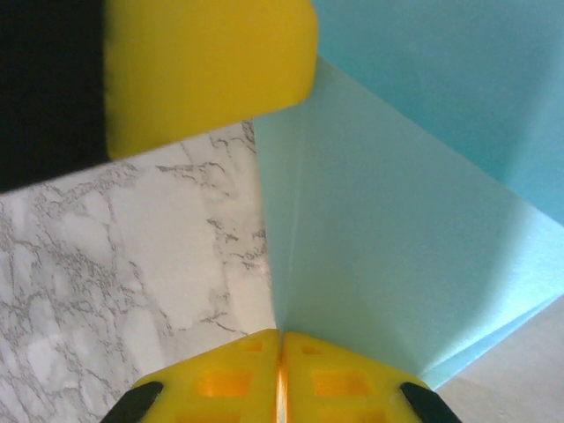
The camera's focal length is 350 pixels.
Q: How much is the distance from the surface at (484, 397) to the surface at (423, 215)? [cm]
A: 4.0
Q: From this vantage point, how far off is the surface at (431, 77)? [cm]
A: 6.9
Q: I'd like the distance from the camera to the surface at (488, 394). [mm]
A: 71
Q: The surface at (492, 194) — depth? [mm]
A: 64
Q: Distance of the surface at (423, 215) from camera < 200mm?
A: yes
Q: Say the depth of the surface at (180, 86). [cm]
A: 3.9
